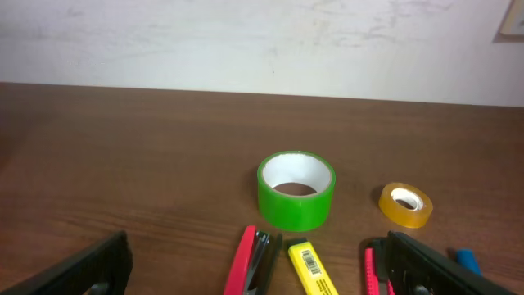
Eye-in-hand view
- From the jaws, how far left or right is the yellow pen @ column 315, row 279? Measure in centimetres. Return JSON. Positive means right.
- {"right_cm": 4.9}
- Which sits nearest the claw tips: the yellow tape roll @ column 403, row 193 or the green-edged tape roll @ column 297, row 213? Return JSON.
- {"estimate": "green-edged tape roll"}
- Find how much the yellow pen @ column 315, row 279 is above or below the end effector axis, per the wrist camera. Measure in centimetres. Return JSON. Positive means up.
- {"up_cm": -13.3}
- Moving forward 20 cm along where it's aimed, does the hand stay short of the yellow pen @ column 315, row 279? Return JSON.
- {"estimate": false}
